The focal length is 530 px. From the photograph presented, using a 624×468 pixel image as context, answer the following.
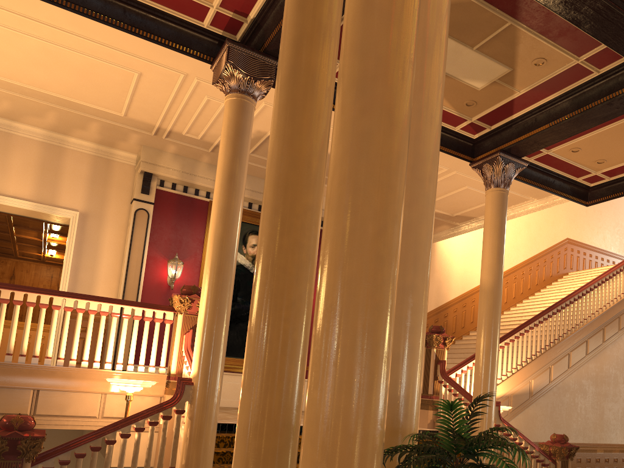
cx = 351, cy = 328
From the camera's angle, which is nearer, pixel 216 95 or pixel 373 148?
pixel 373 148

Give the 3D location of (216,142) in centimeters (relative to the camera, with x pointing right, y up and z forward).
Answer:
(-253, 335, 956)

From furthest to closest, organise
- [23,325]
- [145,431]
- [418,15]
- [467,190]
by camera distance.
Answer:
[23,325] > [467,190] > [145,431] > [418,15]

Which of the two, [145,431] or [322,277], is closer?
[322,277]

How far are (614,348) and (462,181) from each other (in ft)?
17.2

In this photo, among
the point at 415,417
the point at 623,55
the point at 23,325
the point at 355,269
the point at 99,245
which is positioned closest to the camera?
the point at 355,269

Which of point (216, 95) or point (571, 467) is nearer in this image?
point (216, 95)

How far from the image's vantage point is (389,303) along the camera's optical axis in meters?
2.22

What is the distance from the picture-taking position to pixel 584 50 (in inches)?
243

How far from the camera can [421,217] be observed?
337 centimetres

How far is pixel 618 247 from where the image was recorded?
18.5m

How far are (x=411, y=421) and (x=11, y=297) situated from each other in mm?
14106

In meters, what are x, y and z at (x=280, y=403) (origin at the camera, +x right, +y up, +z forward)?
(-0.39, -0.40, 2.81)

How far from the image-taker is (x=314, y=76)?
302cm

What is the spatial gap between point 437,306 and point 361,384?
484 inches

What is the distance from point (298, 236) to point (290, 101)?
0.79 metres

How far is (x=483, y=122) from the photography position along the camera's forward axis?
7937 millimetres

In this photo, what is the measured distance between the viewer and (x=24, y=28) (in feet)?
22.1

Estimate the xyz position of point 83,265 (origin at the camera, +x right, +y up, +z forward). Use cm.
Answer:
(-506, 116, 987)

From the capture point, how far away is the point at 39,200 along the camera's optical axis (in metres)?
9.57

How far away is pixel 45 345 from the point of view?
14109 mm

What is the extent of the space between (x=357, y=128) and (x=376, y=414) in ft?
3.93

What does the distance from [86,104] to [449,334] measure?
9.81 meters
